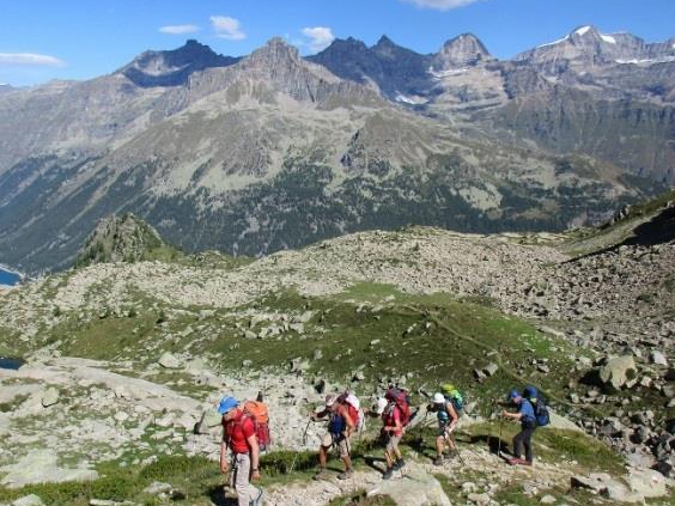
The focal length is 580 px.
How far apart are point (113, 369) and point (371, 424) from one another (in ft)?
92.0

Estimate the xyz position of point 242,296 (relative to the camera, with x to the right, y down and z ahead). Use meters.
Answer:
(-10.86, 4.95, 66.43)

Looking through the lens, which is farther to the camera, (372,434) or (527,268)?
(527,268)

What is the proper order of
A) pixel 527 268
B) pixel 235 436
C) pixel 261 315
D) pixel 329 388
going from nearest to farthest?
pixel 235 436
pixel 329 388
pixel 261 315
pixel 527 268

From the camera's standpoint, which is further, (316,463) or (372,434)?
(372,434)

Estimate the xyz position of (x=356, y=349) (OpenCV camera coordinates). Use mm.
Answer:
(1379, 7234, 43151)

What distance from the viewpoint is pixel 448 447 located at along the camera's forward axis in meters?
22.8

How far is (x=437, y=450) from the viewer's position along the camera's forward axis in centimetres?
2201

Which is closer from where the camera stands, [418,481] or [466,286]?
[418,481]

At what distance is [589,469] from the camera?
22588 mm

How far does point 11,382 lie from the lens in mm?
35964

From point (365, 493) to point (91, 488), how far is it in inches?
351

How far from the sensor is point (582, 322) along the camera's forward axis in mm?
45815

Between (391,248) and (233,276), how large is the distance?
835 inches

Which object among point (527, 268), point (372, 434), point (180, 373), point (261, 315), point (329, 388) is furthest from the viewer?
point (527, 268)

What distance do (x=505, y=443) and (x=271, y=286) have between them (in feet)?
148

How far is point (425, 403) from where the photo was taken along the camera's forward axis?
109 ft

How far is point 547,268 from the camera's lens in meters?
67.4

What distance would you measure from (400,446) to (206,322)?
37649 millimetres

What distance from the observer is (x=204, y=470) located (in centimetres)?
2192

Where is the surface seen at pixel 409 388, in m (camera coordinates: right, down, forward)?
(4.58, 8.58, 36.63)

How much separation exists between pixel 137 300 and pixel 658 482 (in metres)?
61.6

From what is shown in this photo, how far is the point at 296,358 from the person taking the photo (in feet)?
148
